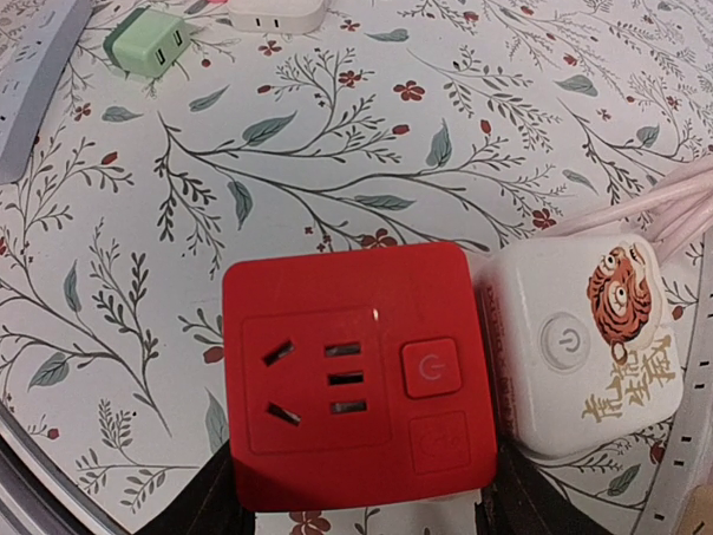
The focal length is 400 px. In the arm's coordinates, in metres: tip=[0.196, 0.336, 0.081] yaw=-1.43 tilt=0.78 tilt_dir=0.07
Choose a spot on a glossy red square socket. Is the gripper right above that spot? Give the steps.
Glossy red square socket: at (359, 386)
Where the gripper would land: (365, 457)
Error right in the picture ≈ -0.002 m
Error up in the picture ≈ 0.019 m
Picture right, in the arm's axes = (cos(yaw), sin(yaw)) = (cos(-1.43), sin(-1.43)) = (0.140, -0.990)
Picture up, in the arm's axes = (-sin(yaw), cos(yaw)) = (0.990, 0.140)
Move = error right · picture right + error up · picture up = -0.002 · (0.140, -0.990) + 0.019 · (0.990, 0.140) = (0.019, 0.005) m
Target = tip + move = (0.196, 0.336) + (0.019, 0.005) = (0.215, 0.341) m
Length of the move = √(0.019² + 0.005²) = 0.01965 m
Lined up (within 0.02 m)? 0.01965 < 0.02, so yes
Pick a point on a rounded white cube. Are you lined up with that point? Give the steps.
Rounded white cube: at (583, 346)
Where the gripper would land: (365, 457)
Error right in the picture ≈ 0.053 m
Error up in the picture ≈ 0.024 m
Picture right, in the arm's axes = (cos(yaw), sin(yaw)) = (cos(-1.43), sin(-1.43)) = (0.140, -0.990)
Picture up, in the arm's axes = (-sin(yaw), cos(yaw)) = (0.990, 0.140)
Move = error right · picture right + error up · picture up = 0.053 · (0.140, -0.990) + 0.024 · (0.990, 0.140) = (0.031, -0.049) m
Target = tip + move = (0.196, 0.336) + (0.031, -0.049) = (0.227, 0.287) m
Length of the move = √(0.031² + (-0.049)²) = 0.058 m
Lined up (within 0.02 m)? 0.058 ≥ 0.02, so no
